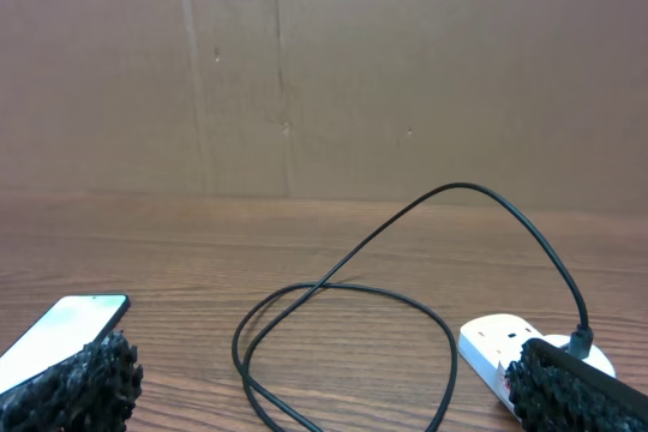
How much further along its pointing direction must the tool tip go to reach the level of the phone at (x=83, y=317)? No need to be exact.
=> approx. 23cm
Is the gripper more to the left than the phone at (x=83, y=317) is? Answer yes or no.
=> no
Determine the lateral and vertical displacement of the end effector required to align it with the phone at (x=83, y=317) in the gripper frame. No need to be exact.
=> 24cm left and 18cm down
